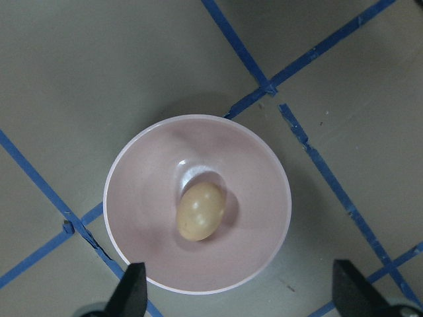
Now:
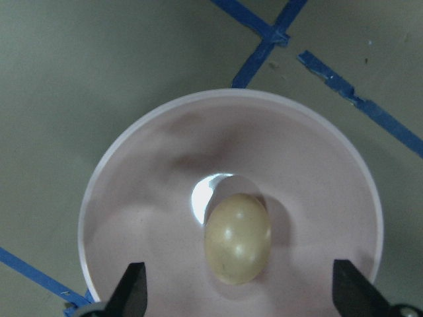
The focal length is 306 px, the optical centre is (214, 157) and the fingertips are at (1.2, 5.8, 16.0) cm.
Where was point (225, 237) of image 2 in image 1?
[193, 207]
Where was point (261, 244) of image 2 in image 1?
[214, 218]
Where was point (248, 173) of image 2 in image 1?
[221, 171]
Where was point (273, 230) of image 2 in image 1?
[226, 213]
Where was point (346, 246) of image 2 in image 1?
[266, 234]
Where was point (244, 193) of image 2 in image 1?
[214, 183]
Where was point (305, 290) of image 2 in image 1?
[232, 256]
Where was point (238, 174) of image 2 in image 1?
[214, 170]
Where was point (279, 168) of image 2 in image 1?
[242, 174]
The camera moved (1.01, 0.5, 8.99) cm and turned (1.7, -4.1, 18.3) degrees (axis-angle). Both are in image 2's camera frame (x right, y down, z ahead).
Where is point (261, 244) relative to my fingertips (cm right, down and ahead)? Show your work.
Same point in image 1: (214, 218)
Lens distortion: small
Corrected for the turn = (214, 218) rotated by (-1.7, 4.1, -18.3) degrees = (256, 221)
Shift in y = 221 − 244 = -23 px
Pixels from centre = 221 − 157 = 64 px
Depth = (focal length × move down − pixels from centre × move ahead) ÷ shift = (306 × 0.5 − 64 × 8.99) ÷ (-23) = (153 − 575.36) ÷ (-23) = -422.36 ÷ (-23) = 18.4 cm
Right of the camera = (x − centre x) × depth ÷ focal length = (261 − 214) × 18.4 ÷ 306 = 2.8 cm
Down from the camera = (y − centre y) × depth ÷ focal length = (244 − 157) × 18.4 ÷ 306 = 5.2 cm
Offset = (right, down, depth) − fingertips = (2.8, 5.2, 18.4) − (1.2, 5.8, 16.0) = (1.6, -0.6, 2.4) cm
Between the fingers? no
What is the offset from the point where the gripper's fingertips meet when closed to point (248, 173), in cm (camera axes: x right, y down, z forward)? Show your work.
Same point in image 1: (221, 171)
Lens distortion: small
Corrected for the turn = (221, 171) rotated by (-1.7, 4.1, -18.3) degrees = (248, 174)
Shift in y = 174 − 173 = 1 px, too small to triangulate
Depth ≈ 20.5 cm
Right of the camera = (x − centre x) × depth ÷ focal length = (248 − 214) × 20.5 ÷ 306 = 2.3 cm
Down from the camera = (y − centre y) × depth ÷ focal length = (173 − 157) × 20.5 ÷ 306 = 1.1 cm
Offset = (right, down, depth) − fingertips = (2.3, 1.1, 20.5) − (1.2, 5.8, 16.0) = (1.1, -4.7, 4.5) cm
Between the fingers? no
